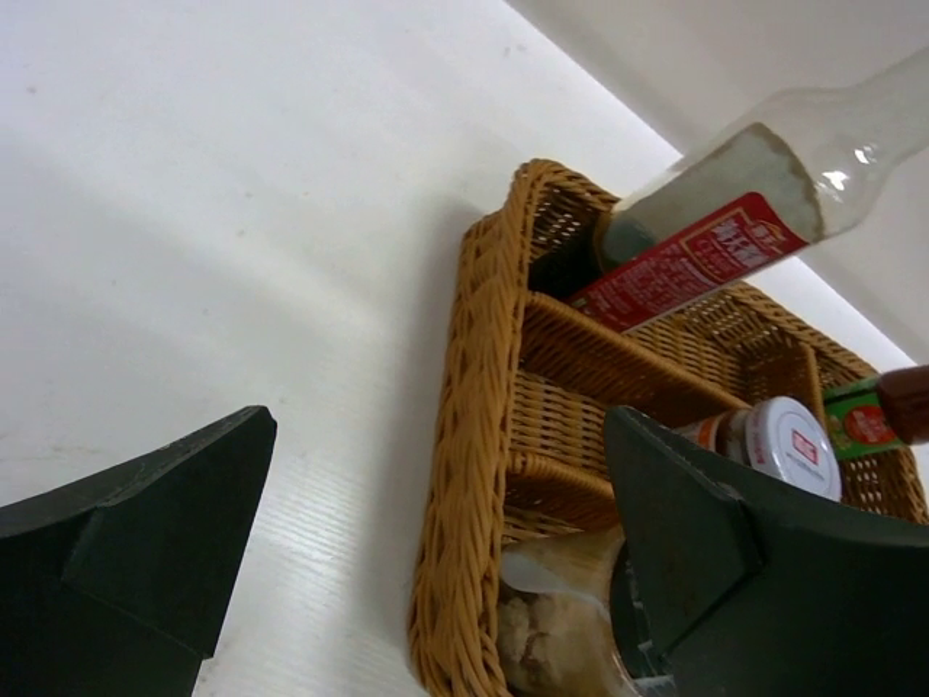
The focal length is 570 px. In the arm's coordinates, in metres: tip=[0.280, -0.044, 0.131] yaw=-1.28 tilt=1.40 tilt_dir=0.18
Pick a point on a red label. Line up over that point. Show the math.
Red label: pixel (741, 238)
Where the gripper would land: (288, 508)
Error right in the image ≈ 0.130 m
Error up in the image ≈ 0.099 m
Image right, in the arm's axes = (cos(yaw), sin(yaw)) = (cos(-1.28), sin(-1.28)) = (0.287, -0.958)
Image up, in the arm's axes = (-sin(yaw), cos(yaw)) = (0.958, 0.287)
Move = error right × image right + error up × image up = 0.130 × (0.287, -0.958) + 0.099 × (0.958, 0.287) = (0.132, -0.096) m
Goal = tip + move = (0.280, -0.044) + (0.132, -0.096) = (0.412, -0.140) m
Distance to move = √(0.132² + (-0.096)²) = 0.163 m
Already lined up (within 0.02 m)? 0.163 ≥ 0.02, so no
